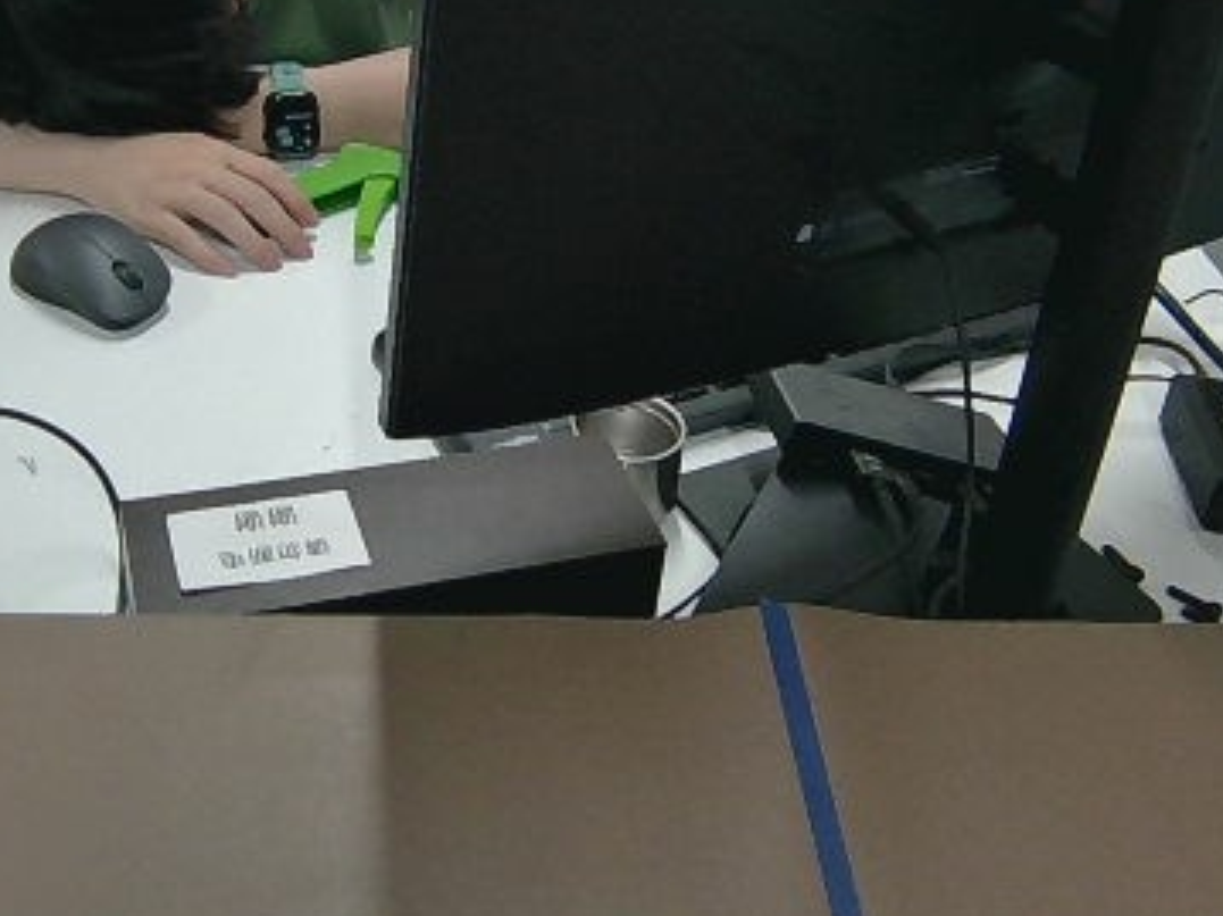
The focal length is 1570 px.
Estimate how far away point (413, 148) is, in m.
0.552
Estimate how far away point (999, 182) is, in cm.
67.6
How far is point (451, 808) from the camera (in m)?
0.515
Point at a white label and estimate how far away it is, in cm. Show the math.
Position in the image: (257, 543)
Edges: (174, 552), (360, 529)
Span in pixels = √((360 - 174)² + (552 - 529)²) = 187 px
Real span ≈ 7.9 cm
Depth = focal length × real span / span in pixels = 1570 × 7.9 / 187 = 66.3 cm
